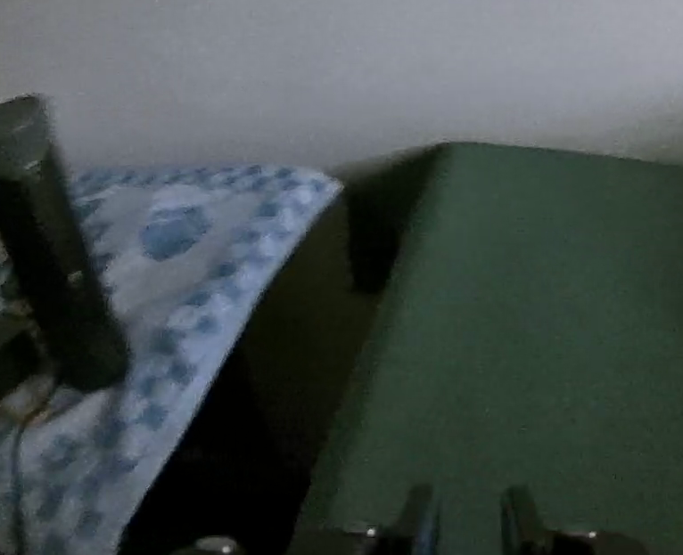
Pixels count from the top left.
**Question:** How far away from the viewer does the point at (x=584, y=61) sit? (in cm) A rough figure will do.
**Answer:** Approximately 57 cm.

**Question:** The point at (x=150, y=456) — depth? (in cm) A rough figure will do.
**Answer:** It's 41 cm away.

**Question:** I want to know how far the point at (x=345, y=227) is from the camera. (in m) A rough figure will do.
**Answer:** Around 0.76 m.

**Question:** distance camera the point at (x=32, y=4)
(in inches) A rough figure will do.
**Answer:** Its depth is about 27 in.

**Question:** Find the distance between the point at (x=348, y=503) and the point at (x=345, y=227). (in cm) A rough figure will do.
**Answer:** Estimated: 45 cm.

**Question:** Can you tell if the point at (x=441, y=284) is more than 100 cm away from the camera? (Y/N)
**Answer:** N

